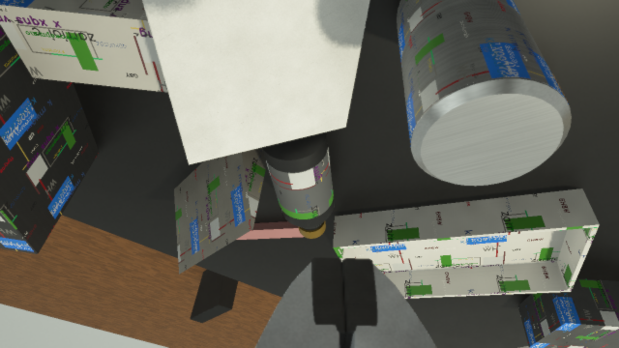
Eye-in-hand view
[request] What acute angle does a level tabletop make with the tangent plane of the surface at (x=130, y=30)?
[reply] about 0 degrees
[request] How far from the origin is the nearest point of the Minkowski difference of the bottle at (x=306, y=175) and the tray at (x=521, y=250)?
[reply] about 2.2 cm
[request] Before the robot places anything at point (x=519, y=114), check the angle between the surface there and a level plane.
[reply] about 0 degrees
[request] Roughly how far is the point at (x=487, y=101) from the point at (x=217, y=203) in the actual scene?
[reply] about 26.4 cm
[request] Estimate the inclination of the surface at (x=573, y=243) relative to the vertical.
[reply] about 0 degrees
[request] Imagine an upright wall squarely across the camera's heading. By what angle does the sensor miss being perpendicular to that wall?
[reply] about 51 degrees
